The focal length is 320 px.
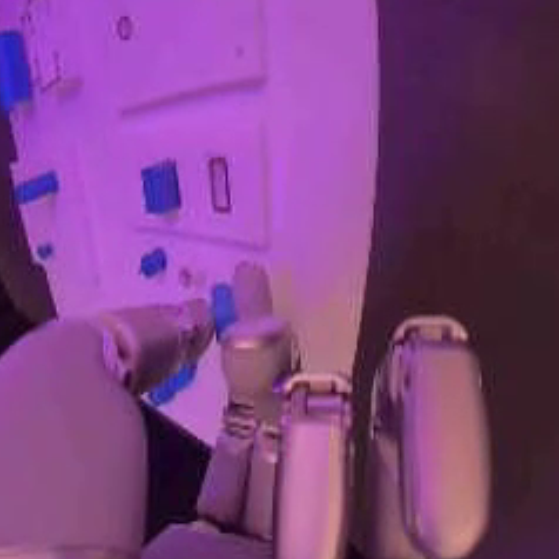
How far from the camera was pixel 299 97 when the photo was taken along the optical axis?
0.485 feet

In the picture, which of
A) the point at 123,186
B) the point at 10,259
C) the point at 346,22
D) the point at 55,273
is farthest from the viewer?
the point at 10,259

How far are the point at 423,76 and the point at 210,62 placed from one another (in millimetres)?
99

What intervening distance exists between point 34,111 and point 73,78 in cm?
8.9

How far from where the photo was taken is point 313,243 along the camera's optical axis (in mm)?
169

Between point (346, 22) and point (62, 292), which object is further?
point (62, 292)

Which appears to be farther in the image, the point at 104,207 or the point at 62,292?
the point at 62,292

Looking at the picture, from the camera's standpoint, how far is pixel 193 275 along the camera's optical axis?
7.63 inches

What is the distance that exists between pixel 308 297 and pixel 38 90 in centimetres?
27.2

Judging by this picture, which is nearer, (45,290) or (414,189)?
(414,189)

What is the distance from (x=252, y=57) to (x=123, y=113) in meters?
0.10

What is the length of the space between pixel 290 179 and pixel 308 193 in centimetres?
1.1

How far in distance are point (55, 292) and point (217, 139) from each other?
0.26 m

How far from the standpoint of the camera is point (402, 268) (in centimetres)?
15.6

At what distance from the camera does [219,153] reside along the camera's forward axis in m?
0.16

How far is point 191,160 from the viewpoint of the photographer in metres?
0.17

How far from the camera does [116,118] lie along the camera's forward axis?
192mm

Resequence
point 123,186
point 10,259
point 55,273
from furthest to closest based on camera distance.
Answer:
point 10,259
point 55,273
point 123,186

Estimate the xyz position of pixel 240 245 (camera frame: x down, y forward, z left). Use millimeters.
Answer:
(-16, 185, 22)

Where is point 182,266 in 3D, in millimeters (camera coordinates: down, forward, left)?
(-8, 207, 64)

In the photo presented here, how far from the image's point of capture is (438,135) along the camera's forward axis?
13.0 centimetres

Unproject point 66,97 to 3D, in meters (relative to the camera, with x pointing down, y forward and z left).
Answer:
(-0.126, 0.207, 0.159)

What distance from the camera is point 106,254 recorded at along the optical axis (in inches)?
9.31
